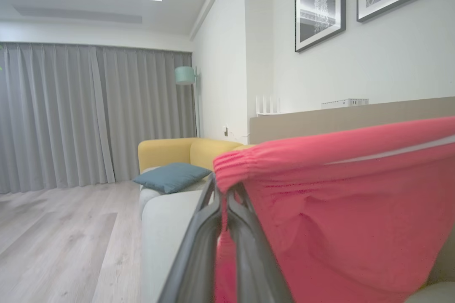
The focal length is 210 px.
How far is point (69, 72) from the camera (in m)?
2.936
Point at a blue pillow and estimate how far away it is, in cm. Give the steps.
Position in the image: (174, 176)
Edges: (145, 186), (204, 168)
Apparent size = sqrt((204 - 145)**2 + (186 - 168)**2) = 62 px
True size ~ 49.0 cm
Depth = focal length * true size / apparent size = 210 * 49.0 / 62 = 166.0 cm
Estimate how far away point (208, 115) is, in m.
2.916
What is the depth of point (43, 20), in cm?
268.7
